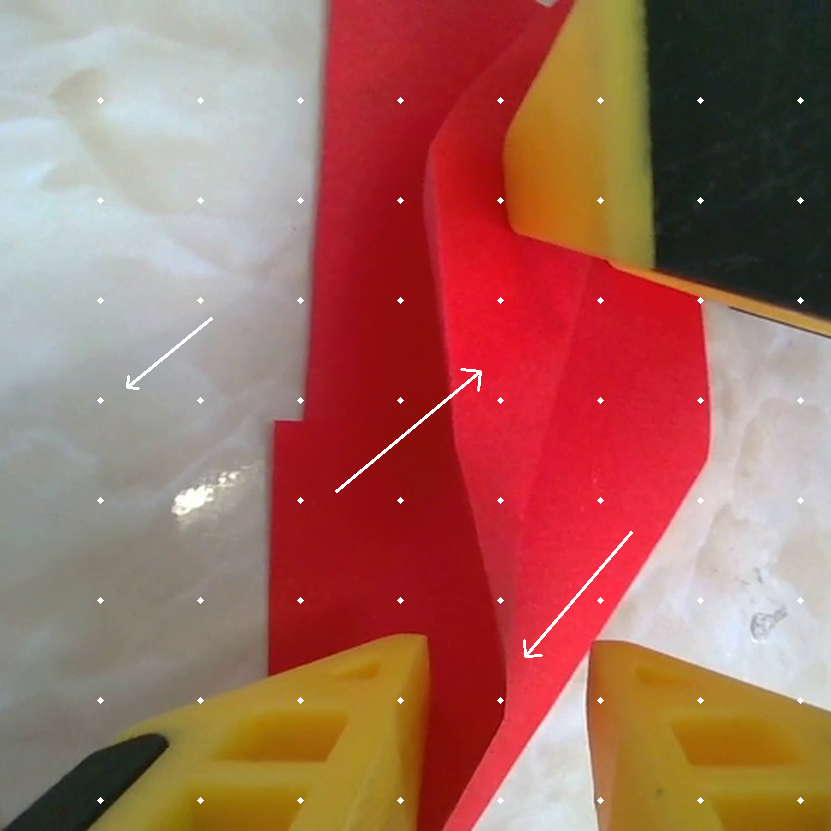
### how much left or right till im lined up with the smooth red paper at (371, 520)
left: 2.3 cm

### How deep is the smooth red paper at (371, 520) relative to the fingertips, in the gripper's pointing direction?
~2.5 cm

